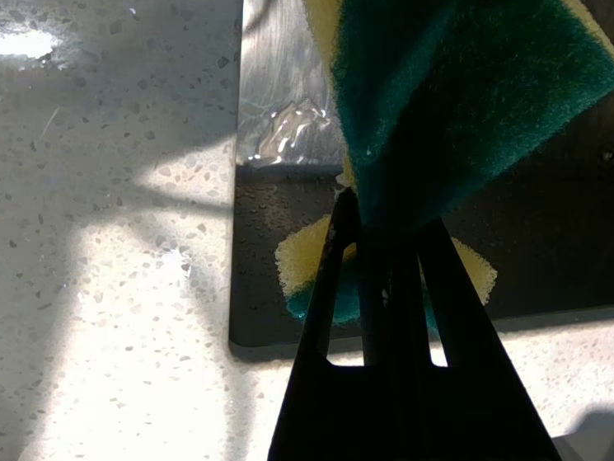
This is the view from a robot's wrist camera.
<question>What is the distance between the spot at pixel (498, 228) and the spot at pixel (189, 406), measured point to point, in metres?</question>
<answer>0.261 metres.</answer>
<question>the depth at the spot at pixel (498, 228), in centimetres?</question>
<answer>40.2 centimetres.</answer>
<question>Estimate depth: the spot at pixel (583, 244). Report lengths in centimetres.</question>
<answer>39.4 centimetres.</answer>
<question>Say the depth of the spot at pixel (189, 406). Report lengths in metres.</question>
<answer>0.258 metres.</answer>
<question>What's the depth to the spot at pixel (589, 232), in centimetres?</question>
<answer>41.5 centimetres.</answer>
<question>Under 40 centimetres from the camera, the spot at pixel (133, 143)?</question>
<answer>Yes.</answer>
